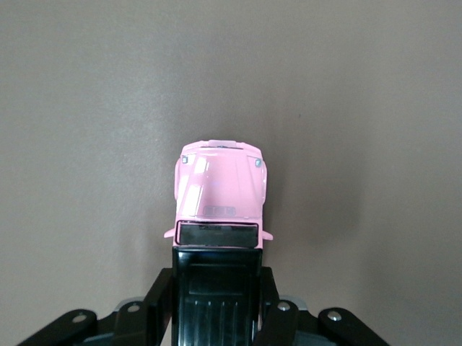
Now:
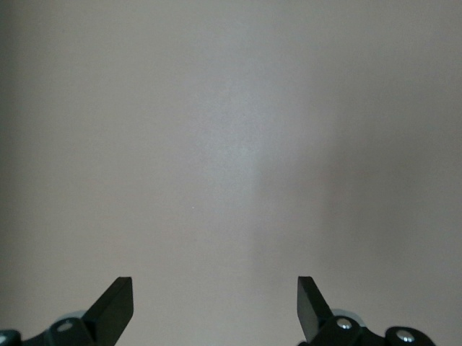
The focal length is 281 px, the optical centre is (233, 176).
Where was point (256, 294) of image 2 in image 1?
out of view
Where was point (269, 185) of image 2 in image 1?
out of view
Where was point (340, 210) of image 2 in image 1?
out of view
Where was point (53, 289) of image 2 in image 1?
out of view
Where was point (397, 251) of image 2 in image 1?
out of view
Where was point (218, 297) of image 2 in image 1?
out of view
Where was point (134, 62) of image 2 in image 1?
out of view
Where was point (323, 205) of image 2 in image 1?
out of view
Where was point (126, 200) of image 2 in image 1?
out of view
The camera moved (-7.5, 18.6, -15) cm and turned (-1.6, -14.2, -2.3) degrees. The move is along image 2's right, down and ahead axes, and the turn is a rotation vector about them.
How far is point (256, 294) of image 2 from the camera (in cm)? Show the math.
Same point in image 1: out of view, so can't triangulate
Depth by eye ≈ 38.1 cm
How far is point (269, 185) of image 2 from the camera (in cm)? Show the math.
Same point in image 1: out of view, so can't triangulate
Depth by eye ≈ 36.3 cm
